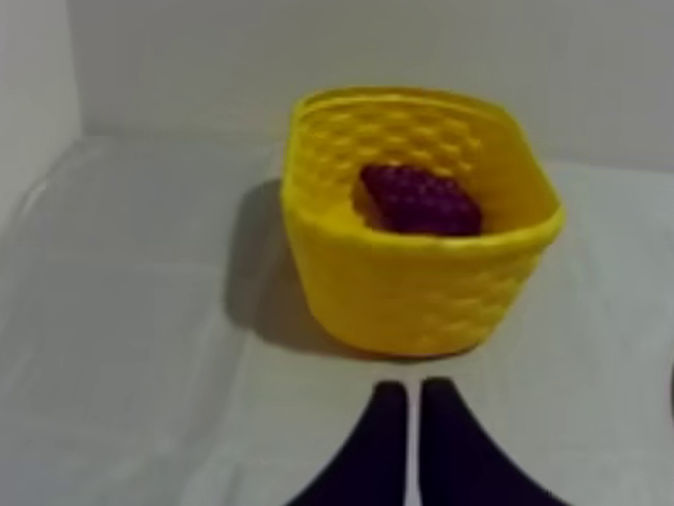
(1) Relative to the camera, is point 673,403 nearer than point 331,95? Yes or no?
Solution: Yes
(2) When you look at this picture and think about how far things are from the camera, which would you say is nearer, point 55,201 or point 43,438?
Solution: point 43,438
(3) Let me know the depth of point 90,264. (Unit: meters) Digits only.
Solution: 0.535
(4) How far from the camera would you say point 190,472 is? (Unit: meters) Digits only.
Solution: 0.370
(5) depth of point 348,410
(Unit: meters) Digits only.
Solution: 0.412
